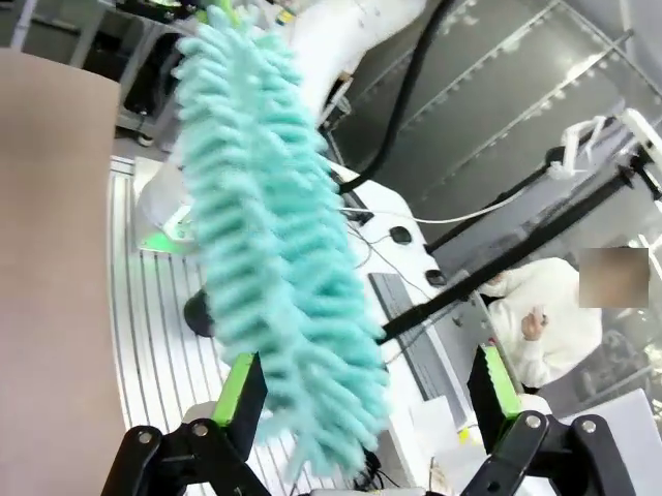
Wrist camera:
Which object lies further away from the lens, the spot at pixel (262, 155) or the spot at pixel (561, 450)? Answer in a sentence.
It's the spot at pixel (262, 155).
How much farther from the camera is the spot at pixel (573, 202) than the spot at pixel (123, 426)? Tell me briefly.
About 176.8 cm further away.
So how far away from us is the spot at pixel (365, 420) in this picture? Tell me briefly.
Maybe 16.1 cm.
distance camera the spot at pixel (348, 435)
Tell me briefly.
Depth: 15.7 cm.
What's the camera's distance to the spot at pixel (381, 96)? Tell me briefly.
Roughly 308.8 cm from the viewpoint.
